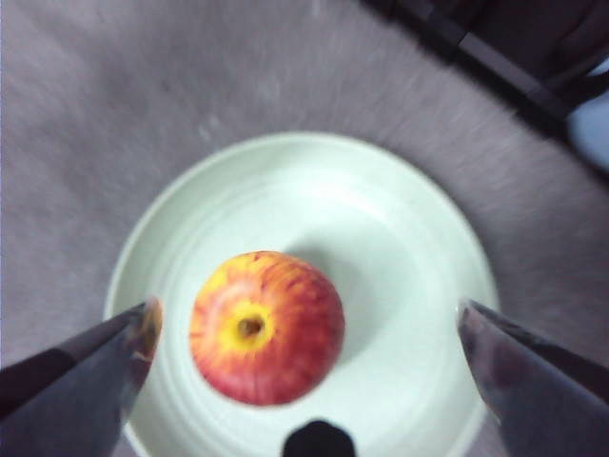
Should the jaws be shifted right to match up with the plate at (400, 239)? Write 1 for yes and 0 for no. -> 1
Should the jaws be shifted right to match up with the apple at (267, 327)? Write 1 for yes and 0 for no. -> 0
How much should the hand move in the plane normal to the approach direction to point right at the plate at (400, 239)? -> 5 cm to the right / 2 cm down
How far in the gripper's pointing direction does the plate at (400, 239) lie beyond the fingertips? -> approx. 11 cm
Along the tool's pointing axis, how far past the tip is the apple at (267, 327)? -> approx. 3 cm
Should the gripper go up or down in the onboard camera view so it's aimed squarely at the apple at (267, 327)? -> down
